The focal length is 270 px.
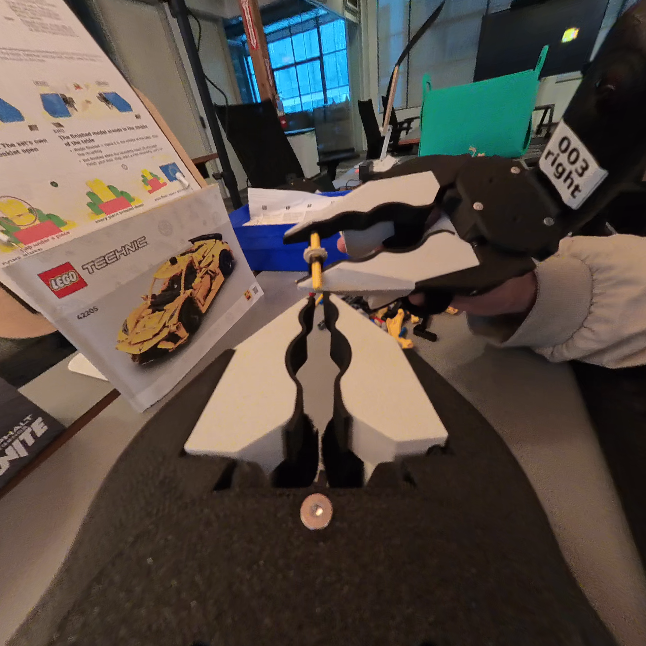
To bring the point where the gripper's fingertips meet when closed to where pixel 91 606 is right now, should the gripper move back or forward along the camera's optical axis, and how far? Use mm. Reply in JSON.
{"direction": "back", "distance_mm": 113}

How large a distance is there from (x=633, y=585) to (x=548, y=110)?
7.108 meters

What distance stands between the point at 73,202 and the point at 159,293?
0.433 feet

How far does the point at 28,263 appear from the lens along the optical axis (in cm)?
22.7

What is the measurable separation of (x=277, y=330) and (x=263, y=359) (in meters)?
0.017

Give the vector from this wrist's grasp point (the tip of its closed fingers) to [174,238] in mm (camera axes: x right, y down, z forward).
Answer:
(-190, -93, 194)

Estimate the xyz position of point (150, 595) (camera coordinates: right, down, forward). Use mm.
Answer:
(-26, 41, 40)

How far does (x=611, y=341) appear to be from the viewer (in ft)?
0.772

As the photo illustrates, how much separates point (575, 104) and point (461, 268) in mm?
88

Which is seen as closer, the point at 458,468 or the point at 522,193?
the point at 458,468

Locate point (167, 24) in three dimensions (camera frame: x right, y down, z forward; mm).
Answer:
(-2074, -3975, 3612)

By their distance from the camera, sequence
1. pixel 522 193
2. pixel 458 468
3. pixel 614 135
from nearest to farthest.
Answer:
pixel 458 468
pixel 614 135
pixel 522 193

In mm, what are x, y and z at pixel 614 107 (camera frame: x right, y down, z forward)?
(121, -90, 113)

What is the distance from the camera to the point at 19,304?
25.9cm

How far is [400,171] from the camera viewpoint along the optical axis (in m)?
0.170

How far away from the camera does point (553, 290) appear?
9.15 inches

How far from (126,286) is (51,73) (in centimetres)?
26.9

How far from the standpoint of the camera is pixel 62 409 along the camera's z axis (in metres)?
0.347

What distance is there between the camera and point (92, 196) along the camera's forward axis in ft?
1.051

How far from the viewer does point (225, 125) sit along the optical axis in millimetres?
1171

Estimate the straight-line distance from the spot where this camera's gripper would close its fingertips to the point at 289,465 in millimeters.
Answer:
174

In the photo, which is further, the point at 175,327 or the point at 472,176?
the point at 175,327

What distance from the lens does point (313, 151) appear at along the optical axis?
4.942 metres

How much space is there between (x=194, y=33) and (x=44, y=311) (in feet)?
19.644

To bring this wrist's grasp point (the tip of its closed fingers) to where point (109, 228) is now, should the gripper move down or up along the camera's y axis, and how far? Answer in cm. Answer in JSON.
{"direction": "up", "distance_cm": 8.2}

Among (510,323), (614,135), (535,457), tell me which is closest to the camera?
(614,135)

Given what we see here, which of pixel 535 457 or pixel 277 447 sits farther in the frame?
pixel 535 457
